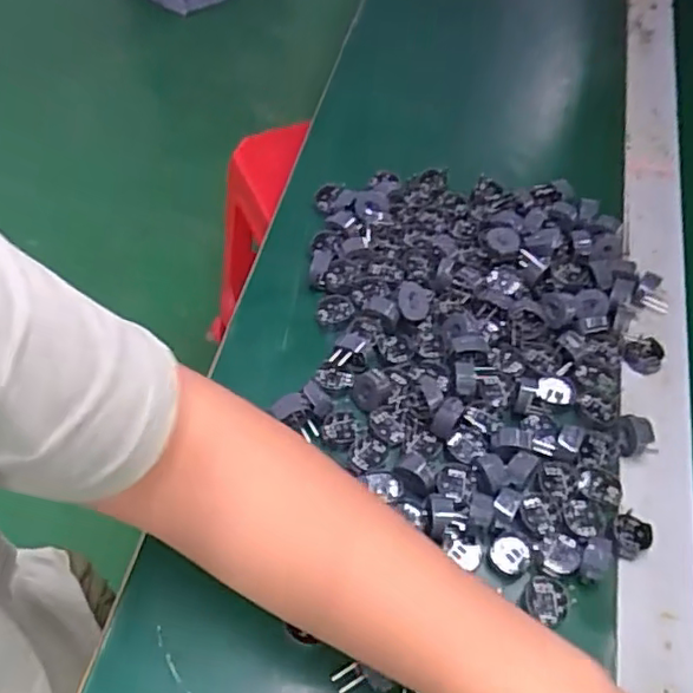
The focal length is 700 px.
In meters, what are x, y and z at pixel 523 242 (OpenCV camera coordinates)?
(0.141, -0.082, 0.579)

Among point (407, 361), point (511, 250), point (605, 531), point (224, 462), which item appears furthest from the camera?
point (511, 250)

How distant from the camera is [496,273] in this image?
1.835 ft

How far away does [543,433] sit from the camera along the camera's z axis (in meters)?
0.489

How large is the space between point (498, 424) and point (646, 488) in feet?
0.348

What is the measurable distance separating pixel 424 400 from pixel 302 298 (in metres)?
0.141

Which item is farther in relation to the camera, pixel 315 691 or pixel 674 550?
pixel 674 550

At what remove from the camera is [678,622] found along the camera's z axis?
1.398 feet

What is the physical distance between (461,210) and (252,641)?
0.392 metres

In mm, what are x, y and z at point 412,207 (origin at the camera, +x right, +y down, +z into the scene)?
(56, -117, 615)

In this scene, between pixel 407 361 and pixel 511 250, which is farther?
pixel 511 250

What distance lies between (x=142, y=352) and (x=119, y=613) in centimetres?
17.3

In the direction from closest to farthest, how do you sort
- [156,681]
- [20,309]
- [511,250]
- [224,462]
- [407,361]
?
[20,309] < [224,462] < [156,681] < [407,361] < [511,250]

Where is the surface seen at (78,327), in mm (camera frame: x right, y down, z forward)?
(-118, -8, 304)

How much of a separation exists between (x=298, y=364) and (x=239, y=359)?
4.4 centimetres

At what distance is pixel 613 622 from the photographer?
1.407ft

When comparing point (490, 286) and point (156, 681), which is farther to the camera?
point (490, 286)

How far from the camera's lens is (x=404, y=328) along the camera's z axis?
21.02 inches

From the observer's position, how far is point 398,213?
0.608 m

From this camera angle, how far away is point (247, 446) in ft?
1.089

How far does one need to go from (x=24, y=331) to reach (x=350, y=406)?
263 mm

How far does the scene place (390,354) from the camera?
52.3 cm

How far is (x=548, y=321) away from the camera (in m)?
0.533
